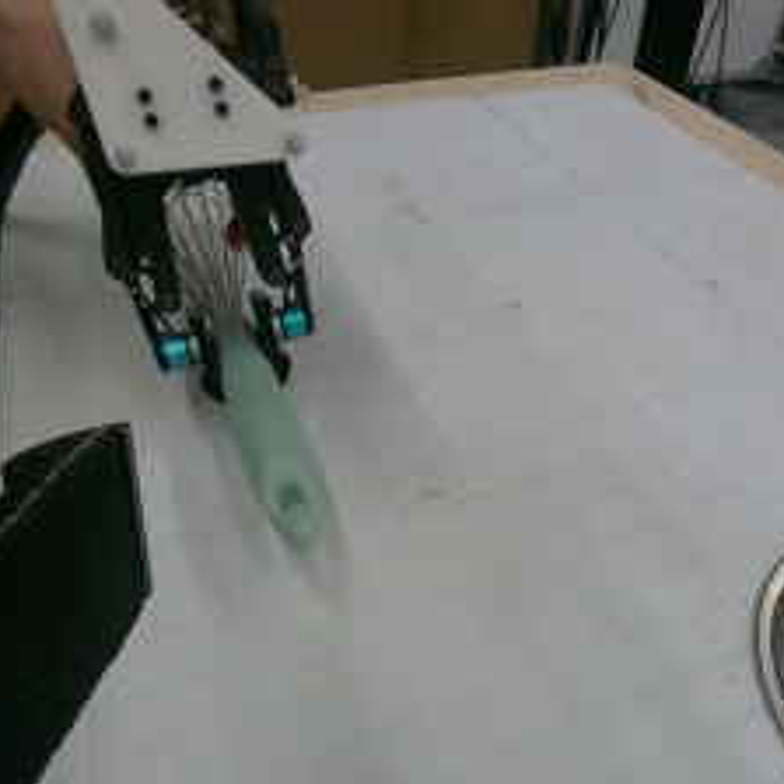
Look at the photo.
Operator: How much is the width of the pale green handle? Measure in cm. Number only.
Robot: 2.3
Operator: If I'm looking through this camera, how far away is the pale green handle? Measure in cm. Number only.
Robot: 27.1
